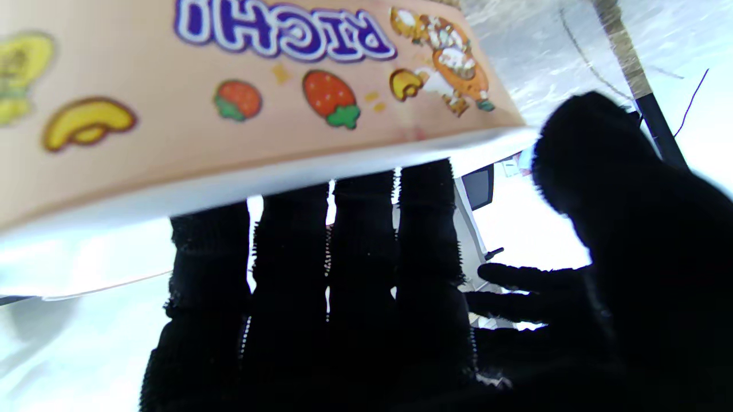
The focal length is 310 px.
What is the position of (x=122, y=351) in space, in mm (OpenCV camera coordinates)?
(-400, 250, 527)

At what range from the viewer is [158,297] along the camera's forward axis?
58.0 centimetres

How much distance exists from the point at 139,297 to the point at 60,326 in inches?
4.34

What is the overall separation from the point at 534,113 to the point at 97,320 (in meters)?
0.732

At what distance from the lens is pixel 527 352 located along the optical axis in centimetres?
20.0

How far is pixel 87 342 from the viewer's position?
0.506m

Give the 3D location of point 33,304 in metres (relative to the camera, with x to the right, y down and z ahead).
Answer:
(-0.508, 0.156, 0.481)

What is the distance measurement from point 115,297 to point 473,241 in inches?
35.76

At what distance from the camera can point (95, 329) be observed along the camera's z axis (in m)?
0.516

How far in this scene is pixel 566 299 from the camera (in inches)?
8.83

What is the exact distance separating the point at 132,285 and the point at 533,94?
67.7 cm

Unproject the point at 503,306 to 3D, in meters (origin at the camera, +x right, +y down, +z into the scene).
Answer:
(0.115, 0.080, 0.245)

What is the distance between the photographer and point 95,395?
0.493m

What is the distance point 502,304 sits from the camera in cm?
24.6

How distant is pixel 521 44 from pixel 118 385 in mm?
713

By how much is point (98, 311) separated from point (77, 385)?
0.373 ft

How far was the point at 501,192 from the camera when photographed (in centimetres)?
181.0

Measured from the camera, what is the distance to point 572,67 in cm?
26.2
